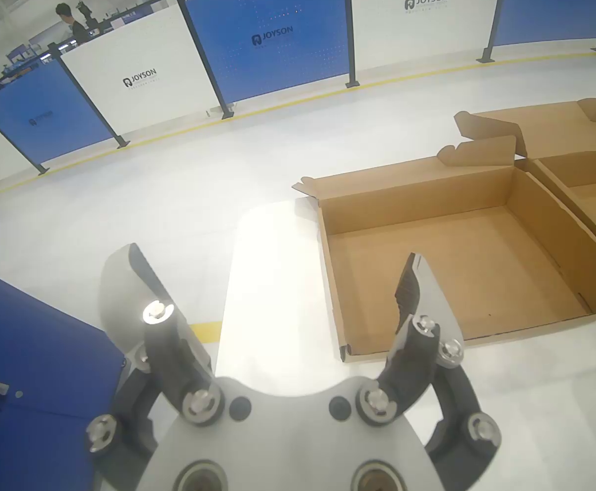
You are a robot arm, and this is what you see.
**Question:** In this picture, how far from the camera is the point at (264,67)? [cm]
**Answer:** The point at (264,67) is at a depth of 250.6cm.

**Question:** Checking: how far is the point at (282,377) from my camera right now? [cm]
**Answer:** The point at (282,377) sits 29.3cm from the camera.

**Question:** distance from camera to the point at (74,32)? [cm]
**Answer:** Relative to the camera, the point at (74,32) sits at a depth of 215.5cm.

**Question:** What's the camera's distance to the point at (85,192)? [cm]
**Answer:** Along the camera's viewing axis, the point at (85,192) is 233.9cm out.

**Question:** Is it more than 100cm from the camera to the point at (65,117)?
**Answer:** yes

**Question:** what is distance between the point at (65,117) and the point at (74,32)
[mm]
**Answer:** Measured in 3D, the distance from the point at (65,117) to the point at (74,32) is 947mm.

